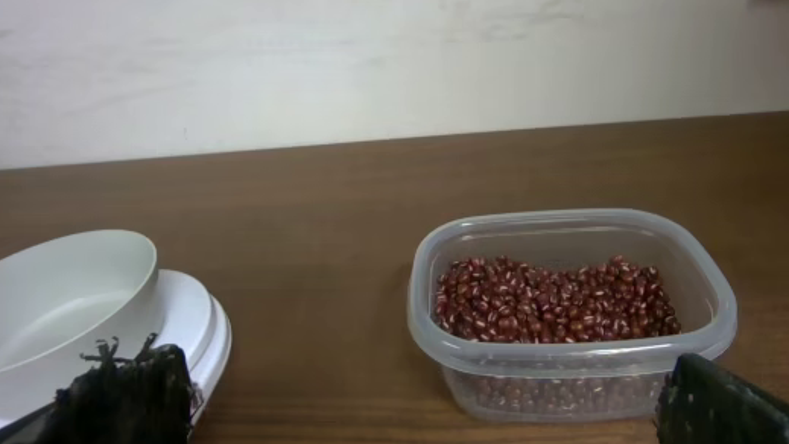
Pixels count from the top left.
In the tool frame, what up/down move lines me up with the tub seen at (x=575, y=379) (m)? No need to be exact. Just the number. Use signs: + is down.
+0.09
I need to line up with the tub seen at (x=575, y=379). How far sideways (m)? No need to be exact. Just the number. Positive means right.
+0.06
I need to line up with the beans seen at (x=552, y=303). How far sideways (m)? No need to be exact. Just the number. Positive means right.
+0.07
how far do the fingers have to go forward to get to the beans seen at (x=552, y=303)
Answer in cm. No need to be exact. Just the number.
15
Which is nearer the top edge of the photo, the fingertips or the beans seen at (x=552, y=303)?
the beans seen at (x=552, y=303)
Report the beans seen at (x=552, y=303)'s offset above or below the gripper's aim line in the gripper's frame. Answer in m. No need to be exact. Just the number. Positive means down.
+0.10
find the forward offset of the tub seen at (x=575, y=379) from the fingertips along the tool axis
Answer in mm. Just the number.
93
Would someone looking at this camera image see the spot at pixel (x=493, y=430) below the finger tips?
yes
